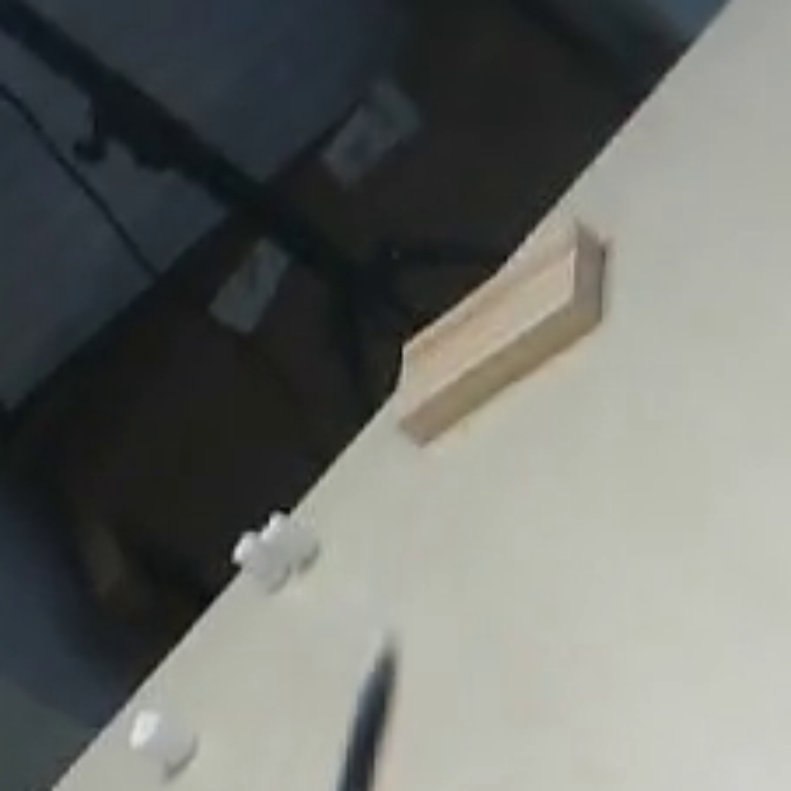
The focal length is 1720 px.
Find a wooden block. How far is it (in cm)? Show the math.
Pixel: (544, 299)
Opposite edges: (399, 418), (603, 252)
Apparent size = sqrt((603 - 399)^2 + (418 - 252)^2) = 263 px
True size ≈ 11.3 cm
Depth = focal length * true size / apparent size = 1720 * 11.3 / 263 = 73.9 cm
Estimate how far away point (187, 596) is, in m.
1.757
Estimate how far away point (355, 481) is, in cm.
81.2
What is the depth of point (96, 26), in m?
1.661
